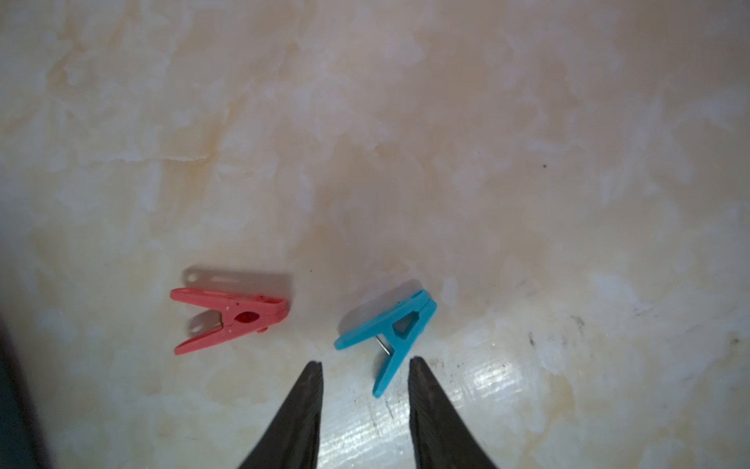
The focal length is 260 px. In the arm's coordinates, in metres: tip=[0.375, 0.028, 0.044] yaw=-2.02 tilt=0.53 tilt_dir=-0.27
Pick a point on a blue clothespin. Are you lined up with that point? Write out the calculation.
Blue clothespin: pixel (389, 333)
Spot straight below the gripper: (376, 341)
Gap right in the image ~ 0.007 m
Gap up in the image ~ 0.007 m
Image right, in the arm's axes = (cos(yaw), sin(yaw)) = (cos(-2.02), sin(-2.02)) = (-0.434, -0.901)
Image up, in the arm's axes = (-sin(yaw), cos(yaw)) = (0.901, -0.434)
Move = gap right * image right + gap up * image up = 0.007 * (-0.434, -0.901) + 0.007 * (0.901, -0.434) = (0.003, -0.009) m
Goal = tip + move = (0.375, 0.028) + (0.003, -0.009) = (0.378, 0.019) m
Length of the move = sqrt(0.003**2 + (-0.009)**2) = 0.009 m
Lined up (within 0.02 m)? 0.009 < 0.02, so yes
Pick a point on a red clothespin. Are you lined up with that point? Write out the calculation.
Red clothespin: pixel (231, 316)
Spot straight below the gripper: (376, 341)
Gap right in the image ~ -0.069 m
Gap up in the image ~ 0.012 m
Image right, in the arm's axes = (cos(yaw), sin(yaw)) = (cos(-2.02), sin(-2.02)) = (-0.434, -0.901)
Image up, in the arm's axes = (-sin(yaw), cos(yaw)) = (0.901, -0.434)
Move = gap right * image right + gap up * image up = -0.069 * (-0.434, -0.901) + 0.012 * (0.901, -0.434) = (0.041, 0.057) m
Goal = tip + move = (0.375, 0.028) + (0.041, 0.057) = (0.416, 0.085) m
Length of the move = sqrt(0.041**2 + 0.057**2) = 0.070 m
Lined up (within 0.02 m)? 0.070 >= 0.02, so no
